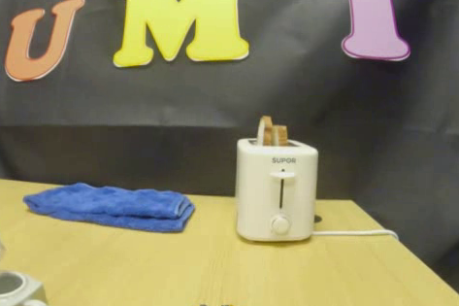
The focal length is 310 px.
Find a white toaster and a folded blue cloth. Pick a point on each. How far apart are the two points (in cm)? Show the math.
White toaster: pixel (277, 189), depth ~ 46.0 cm
Folded blue cloth: pixel (110, 206), depth ~ 57.1 cm
Offset across the image ~ 30.4 cm
Depth offset = 57.1 - 46.0 = 11.1 cm
Straight-line distance = sqrt(offset across the image**2 + depth offset**2) = sqrt(30.4**2 + 11.1**2) = 32.4 cm
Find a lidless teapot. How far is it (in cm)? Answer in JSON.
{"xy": [8, 305], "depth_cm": 18.0}
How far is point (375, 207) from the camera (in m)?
0.660
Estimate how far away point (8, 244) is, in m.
0.403
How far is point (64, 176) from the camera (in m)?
0.802
